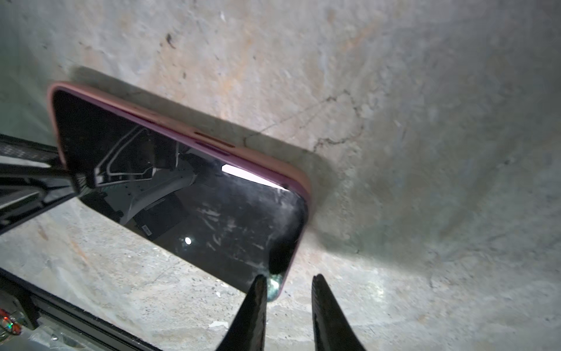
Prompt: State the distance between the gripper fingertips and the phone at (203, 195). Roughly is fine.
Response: approx 0.06m

